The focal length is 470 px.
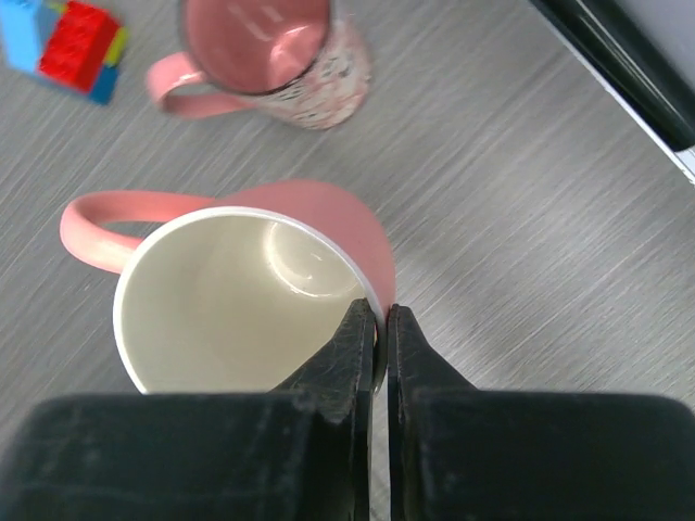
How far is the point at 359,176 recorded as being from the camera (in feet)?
1.216

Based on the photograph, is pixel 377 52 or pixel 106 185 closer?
pixel 377 52

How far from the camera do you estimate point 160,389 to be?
0.152m

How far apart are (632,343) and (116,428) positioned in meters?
0.383

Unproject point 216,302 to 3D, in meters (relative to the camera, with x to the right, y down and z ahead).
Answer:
(-0.047, 0.015, 0.176)

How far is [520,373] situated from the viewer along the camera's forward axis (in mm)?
357

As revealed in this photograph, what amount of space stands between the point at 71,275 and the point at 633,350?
18.80 inches

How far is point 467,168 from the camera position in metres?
0.351

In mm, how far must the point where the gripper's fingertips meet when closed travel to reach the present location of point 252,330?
59

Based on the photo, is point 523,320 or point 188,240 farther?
point 523,320

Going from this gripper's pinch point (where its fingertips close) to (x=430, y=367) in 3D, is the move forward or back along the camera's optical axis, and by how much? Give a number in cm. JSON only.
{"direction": "back", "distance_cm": 5.8}

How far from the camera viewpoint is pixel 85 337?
0.446 metres

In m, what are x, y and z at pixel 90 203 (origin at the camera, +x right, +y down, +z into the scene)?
(-0.085, -0.019, 0.165)

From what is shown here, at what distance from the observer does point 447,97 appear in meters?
0.349

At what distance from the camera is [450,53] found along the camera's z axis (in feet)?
1.132

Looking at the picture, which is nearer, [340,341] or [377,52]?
[340,341]

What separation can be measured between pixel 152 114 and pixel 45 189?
0.124m

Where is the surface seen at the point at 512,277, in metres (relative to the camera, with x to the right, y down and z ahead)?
(0.127, 0.013, 0.351)

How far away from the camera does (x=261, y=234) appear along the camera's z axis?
7.40 inches

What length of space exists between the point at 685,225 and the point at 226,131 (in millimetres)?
361

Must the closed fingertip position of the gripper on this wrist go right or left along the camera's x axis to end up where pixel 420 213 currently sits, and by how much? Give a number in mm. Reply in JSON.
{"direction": "right", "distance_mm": 47}

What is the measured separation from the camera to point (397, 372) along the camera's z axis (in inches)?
3.50

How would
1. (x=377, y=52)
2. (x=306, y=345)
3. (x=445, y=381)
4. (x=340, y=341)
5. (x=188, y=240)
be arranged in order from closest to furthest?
(x=445, y=381)
(x=340, y=341)
(x=188, y=240)
(x=306, y=345)
(x=377, y=52)

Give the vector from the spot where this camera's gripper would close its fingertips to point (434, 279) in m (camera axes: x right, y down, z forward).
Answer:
(0.058, -0.002, 0.216)

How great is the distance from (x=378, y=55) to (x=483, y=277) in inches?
7.42

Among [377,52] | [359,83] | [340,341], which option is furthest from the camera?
[377,52]
